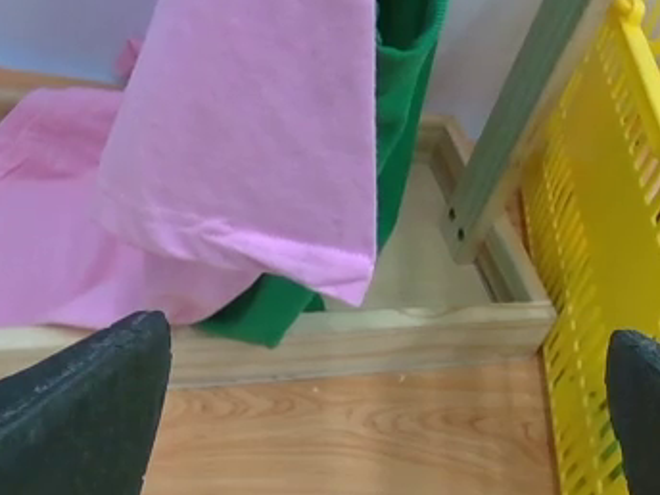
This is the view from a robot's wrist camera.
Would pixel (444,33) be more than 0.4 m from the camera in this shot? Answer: Yep.
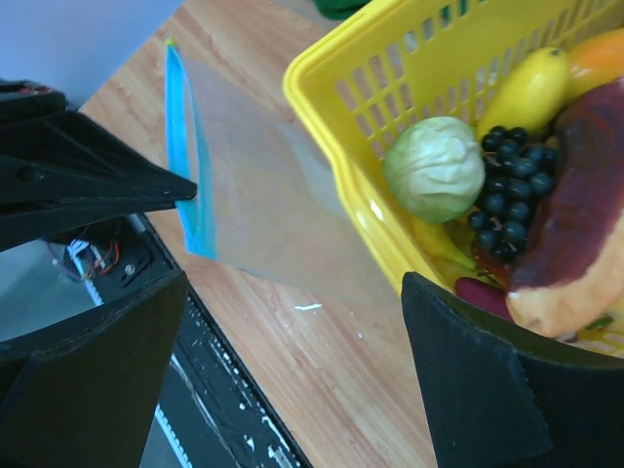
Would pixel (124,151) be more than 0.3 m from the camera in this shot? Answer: Nope.
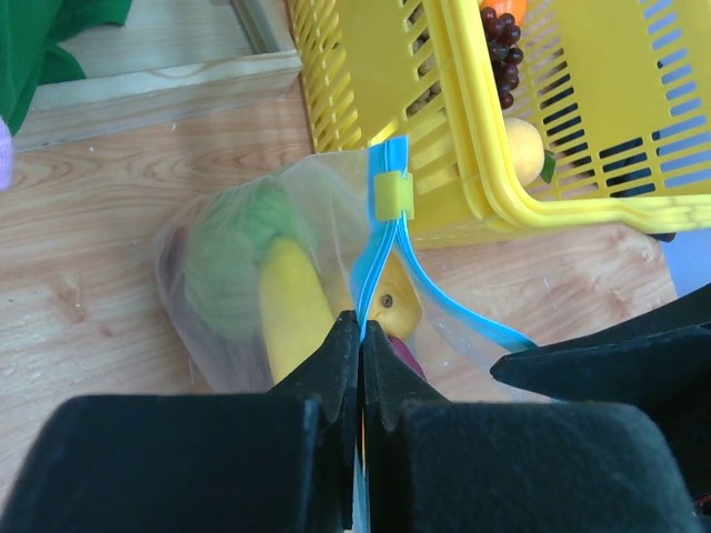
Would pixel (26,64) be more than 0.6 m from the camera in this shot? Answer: Nope.
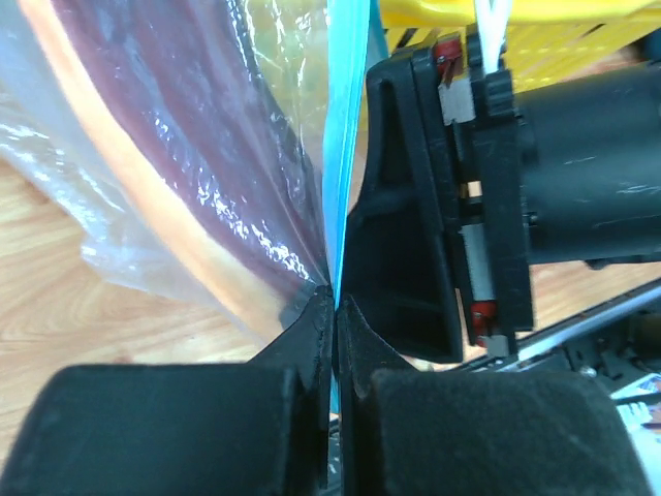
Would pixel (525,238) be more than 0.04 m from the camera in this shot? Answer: Yep.
